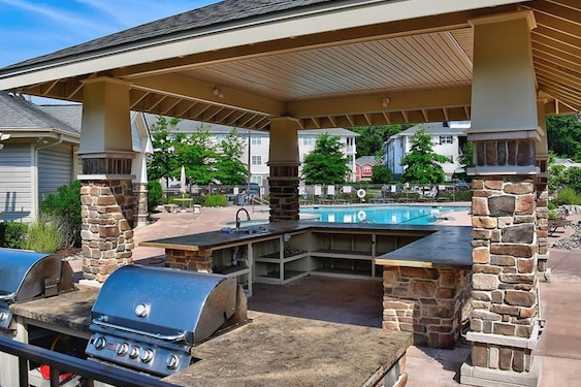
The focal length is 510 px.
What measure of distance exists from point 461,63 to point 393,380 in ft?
17.9

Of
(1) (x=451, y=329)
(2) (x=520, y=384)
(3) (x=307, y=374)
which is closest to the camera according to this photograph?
(3) (x=307, y=374)

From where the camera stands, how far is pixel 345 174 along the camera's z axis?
32485 mm

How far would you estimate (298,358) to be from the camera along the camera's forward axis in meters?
3.00

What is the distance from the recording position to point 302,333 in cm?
350

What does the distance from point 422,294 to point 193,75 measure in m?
4.83

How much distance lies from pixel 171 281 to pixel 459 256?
138 inches

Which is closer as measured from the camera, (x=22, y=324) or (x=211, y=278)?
(x=211, y=278)

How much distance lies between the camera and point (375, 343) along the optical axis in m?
3.29

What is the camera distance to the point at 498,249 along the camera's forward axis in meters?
4.43

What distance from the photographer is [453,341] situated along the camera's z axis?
18.3 feet

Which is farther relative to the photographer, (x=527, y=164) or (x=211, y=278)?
(x=527, y=164)

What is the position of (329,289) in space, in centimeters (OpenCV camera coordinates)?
(64, 158, 835)

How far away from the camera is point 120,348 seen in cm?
337

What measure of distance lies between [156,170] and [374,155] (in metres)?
36.5

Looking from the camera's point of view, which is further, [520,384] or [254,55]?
[254,55]

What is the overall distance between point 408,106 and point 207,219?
11.9 meters

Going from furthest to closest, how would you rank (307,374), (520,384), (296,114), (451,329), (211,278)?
(296,114)
(451,329)
(520,384)
(211,278)
(307,374)

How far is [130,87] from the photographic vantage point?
724 centimetres

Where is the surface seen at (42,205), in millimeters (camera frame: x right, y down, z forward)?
(-6070, 304, 12242)

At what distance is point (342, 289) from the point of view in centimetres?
834

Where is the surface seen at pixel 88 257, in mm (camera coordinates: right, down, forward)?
(-2867, 907, 7104)

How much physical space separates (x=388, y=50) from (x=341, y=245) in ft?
14.3
